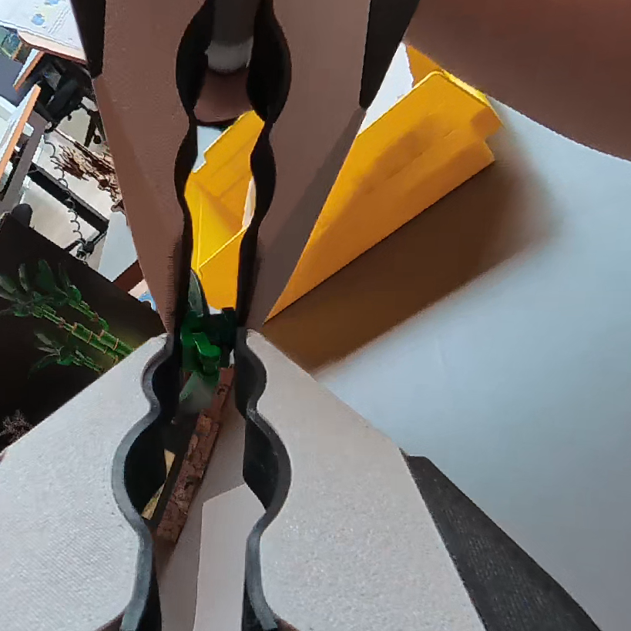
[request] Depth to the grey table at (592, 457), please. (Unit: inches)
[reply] 14.1
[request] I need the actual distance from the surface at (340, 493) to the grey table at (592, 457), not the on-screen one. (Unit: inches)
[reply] 12.2
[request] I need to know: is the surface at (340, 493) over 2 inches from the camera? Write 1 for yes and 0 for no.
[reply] 1
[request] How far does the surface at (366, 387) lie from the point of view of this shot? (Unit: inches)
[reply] 19.6
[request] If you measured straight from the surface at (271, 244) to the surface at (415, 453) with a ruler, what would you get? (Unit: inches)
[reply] 12.2
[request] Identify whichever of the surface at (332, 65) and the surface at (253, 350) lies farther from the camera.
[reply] surface at (332, 65)
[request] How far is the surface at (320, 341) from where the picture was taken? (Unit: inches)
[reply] 22.3
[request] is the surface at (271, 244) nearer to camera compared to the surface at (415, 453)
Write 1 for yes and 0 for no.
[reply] 1
